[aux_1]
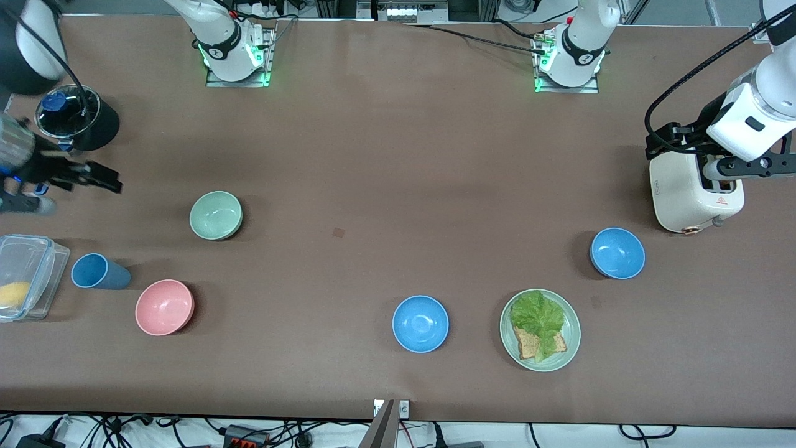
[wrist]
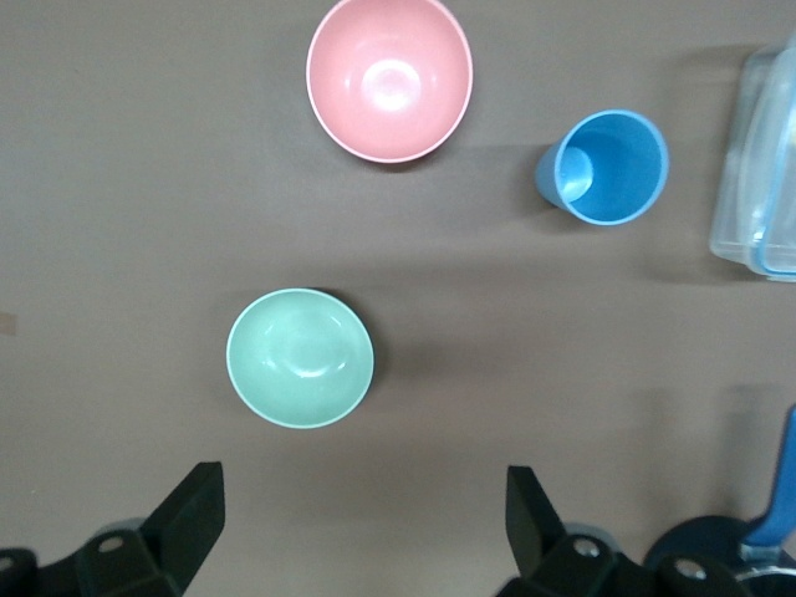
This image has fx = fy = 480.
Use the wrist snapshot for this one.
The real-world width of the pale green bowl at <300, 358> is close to 13.6 cm.
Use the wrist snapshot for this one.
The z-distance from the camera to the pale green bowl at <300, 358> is 49.1 cm.
